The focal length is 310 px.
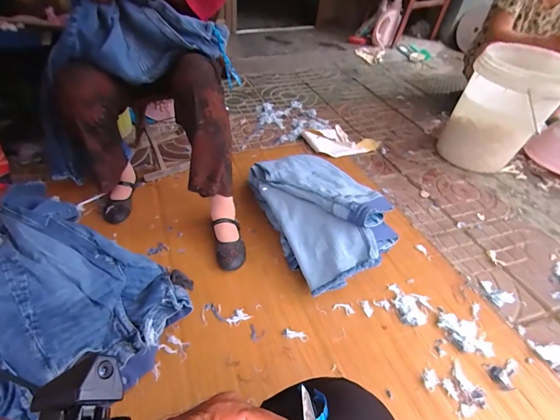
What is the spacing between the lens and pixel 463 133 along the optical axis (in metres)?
1.370

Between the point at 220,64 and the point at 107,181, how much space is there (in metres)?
0.561

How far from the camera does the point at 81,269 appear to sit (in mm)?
690

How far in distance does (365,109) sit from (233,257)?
1.370 meters

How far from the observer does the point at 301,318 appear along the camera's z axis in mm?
778

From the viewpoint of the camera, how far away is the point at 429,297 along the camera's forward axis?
0.873m

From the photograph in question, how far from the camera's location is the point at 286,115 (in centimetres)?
177.9

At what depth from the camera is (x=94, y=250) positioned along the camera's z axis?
2.396ft

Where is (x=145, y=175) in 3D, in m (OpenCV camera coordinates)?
(-0.561, -0.140, 1.252)

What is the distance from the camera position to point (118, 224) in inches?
40.31

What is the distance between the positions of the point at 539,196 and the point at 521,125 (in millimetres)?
294

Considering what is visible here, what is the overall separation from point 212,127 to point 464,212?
94.4 cm

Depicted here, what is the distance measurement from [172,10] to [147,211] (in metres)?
0.630

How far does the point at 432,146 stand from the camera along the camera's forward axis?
1.591m

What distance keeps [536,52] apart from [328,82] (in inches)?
45.57

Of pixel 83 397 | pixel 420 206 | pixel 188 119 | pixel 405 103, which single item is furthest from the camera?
pixel 405 103

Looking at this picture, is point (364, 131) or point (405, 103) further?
point (405, 103)

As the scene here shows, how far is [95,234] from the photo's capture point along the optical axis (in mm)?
760

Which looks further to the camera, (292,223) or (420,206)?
(420,206)

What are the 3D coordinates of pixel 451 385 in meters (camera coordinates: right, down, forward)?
(0.359, 0.375, 0.693)

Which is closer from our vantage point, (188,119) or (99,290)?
(99,290)

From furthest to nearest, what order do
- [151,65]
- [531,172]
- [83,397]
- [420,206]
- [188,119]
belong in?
[531,172] → [420,206] → [151,65] → [188,119] → [83,397]

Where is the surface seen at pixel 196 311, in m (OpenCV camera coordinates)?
(-0.218, 0.263, 0.773)
